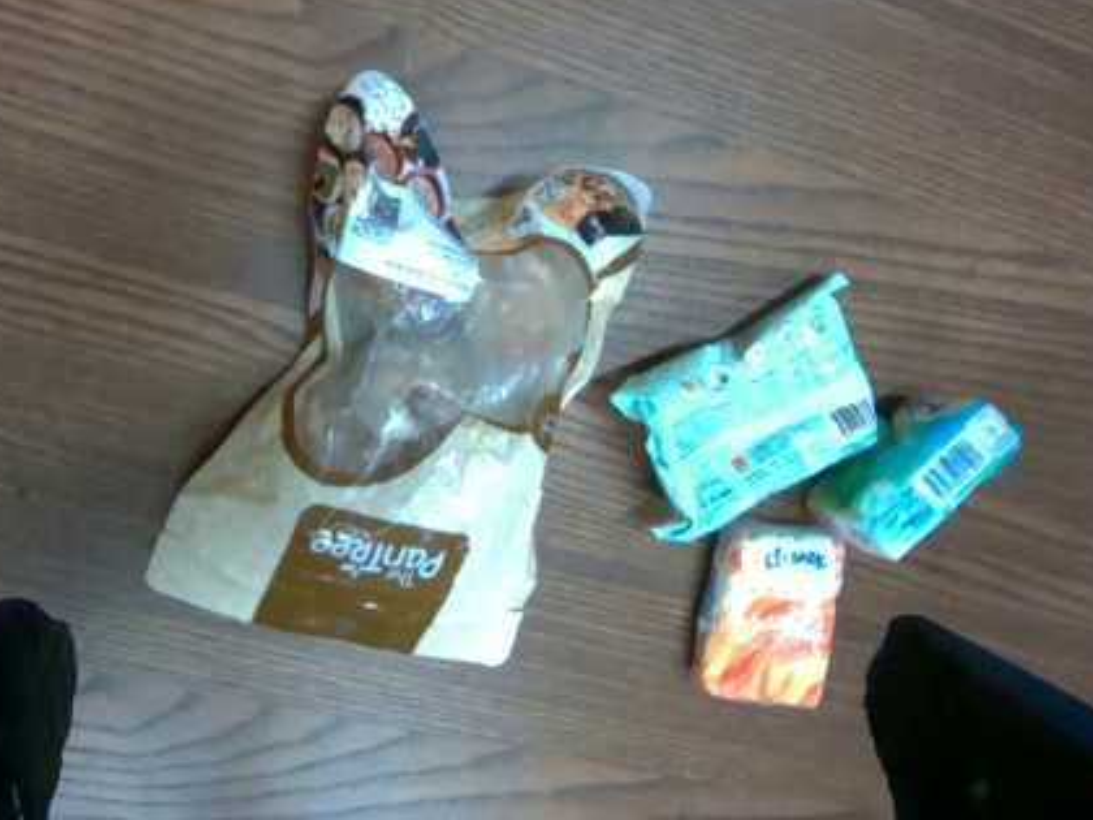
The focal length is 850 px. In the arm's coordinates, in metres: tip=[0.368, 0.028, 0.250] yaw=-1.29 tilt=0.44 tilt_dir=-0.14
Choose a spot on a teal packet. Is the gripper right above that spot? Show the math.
Teal packet: at (753, 407)
Going straight down, the gripper lands at: (347, 412)
Gap right in the picture ≈ 0.168 m
Gap up in the picture ≈ -0.001 m
Picture right, in the arm's axes = (cos(yaw), sin(yaw)) = (cos(-1.29), sin(-1.29)) = (0.277, -0.961)
Picture up, in the arm's axes = (-sin(yaw), cos(yaw)) = (0.961, 0.277)
Move = gap right × picture right + gap up × picture up = 0.168 × (0.277, -0.961) + (-0.001) × (0.961, 0.277) = (0.046, -0.162) m
Target = tip + move = (0.368, 0.028) + (0.046, -0.162) = (0.414, -0.134) m
Length of the move = √(0.046² + (-0.162)²) = 0.168 m
Lined up (within 0.02 m)? 0.168 ≥ 0.02, so no
